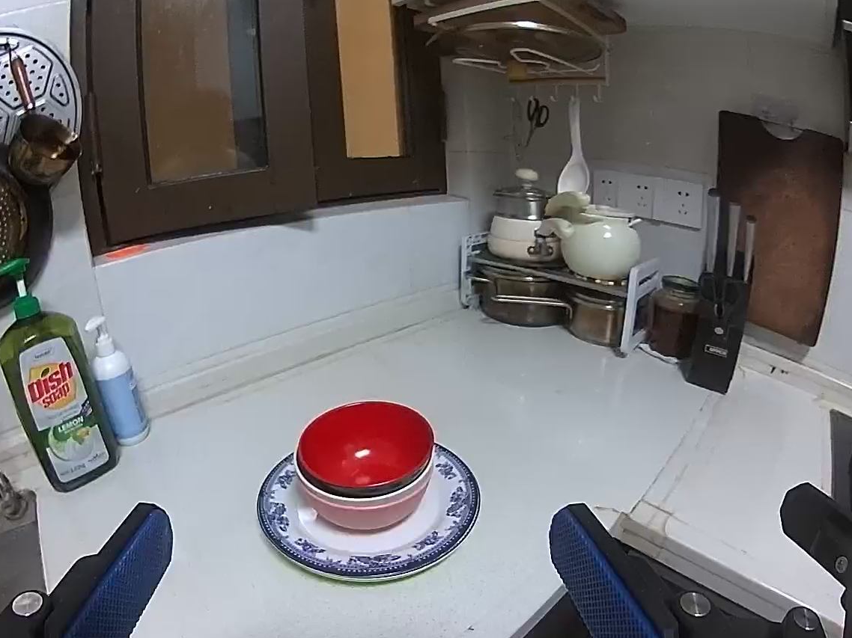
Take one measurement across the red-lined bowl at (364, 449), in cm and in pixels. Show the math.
Physical size ≈ 12.2 cm
Edge pixels: (296, 449), (433, 449)
Size in the image = 433 − 296 = 137 px
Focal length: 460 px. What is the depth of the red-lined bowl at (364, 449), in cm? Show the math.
Distance = focal length × physical size ÷ size in the image = 460 × 12.2 ÷ 137 = 41.0 cm
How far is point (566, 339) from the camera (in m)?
0.82
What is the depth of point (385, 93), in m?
0.82
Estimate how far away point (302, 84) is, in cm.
59.3
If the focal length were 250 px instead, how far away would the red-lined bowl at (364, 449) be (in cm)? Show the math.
Distance = focal length × physical size ÷ size in the image = 250 × 12.2 ÷ 137 = 22.3 cm
